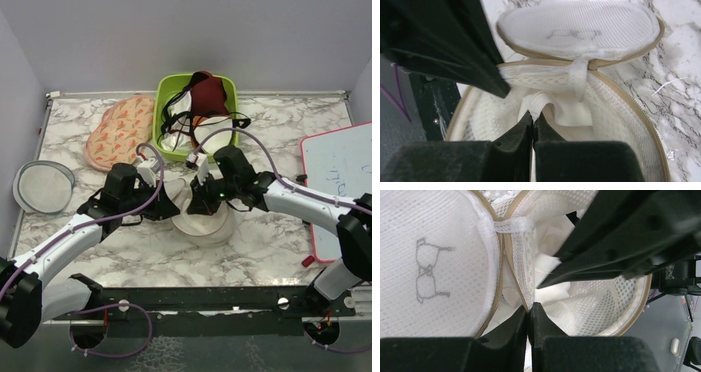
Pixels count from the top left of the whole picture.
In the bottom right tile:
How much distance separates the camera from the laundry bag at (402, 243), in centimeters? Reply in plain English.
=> Seen from the camera, the laundry bag at (402, 243) lies at a depth of 14.9 cm.
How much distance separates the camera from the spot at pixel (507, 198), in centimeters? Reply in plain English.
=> Seen from the camera, the spot at pixel (507, 198) lies at a depth of 26.7 cm.
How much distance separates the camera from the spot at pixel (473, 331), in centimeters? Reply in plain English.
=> Seen from the camera, the spot at pixel (473, 331) lies at a depth of 12.6 cm.
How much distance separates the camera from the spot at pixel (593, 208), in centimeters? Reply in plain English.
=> Seen from the camera, the spot at pixel (593, 208) lies at a depth of 11.6 cm.
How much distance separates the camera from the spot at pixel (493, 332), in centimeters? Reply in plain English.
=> Seen from the camera, the spot at pixel (493, 332) lies at a depth of 8.4 cm.
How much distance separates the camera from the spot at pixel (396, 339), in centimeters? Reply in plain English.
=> Seen from the camera, the spot at pixel (396, 339) lies at a depth of 3.3 cm.
